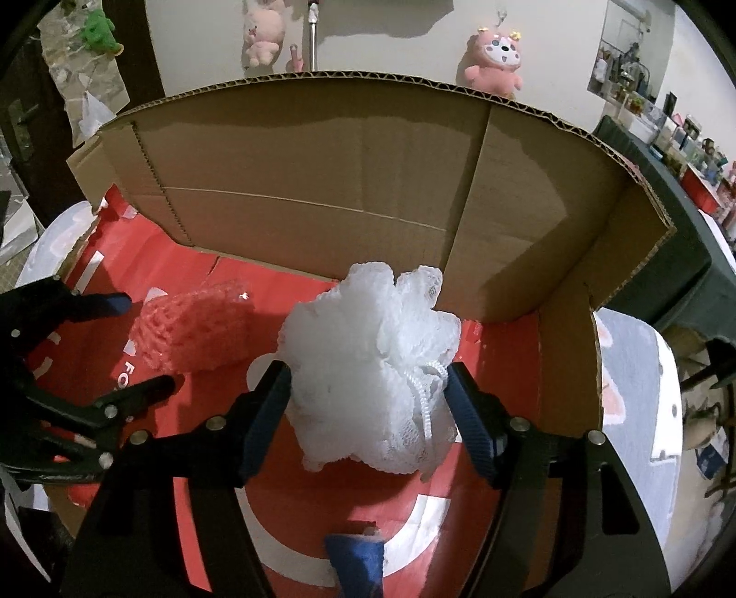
- distance camera the cardboard box at pixel (322, 174)
(Unit: centimetres) Leave out the unit.
= 12.8
- hey which is further back, the spot at pixel (546, 314) or the puffy bath pouf at pixel (372, 368)
= spot at pixel (546, 314)
- What's the camera depth reading for the spot at pixel (286, 231)? (Unit: centimetres) Leave out the unit.
= 17.1
- Estimate depth: the spot at pixel (387, 152). (Unit: centimetres) Leave out the unit.
= 10.8
- i need the depth for the spot at pixel (552, 321)
(Unit: centimetres) Leave out the unit.
= 13.5
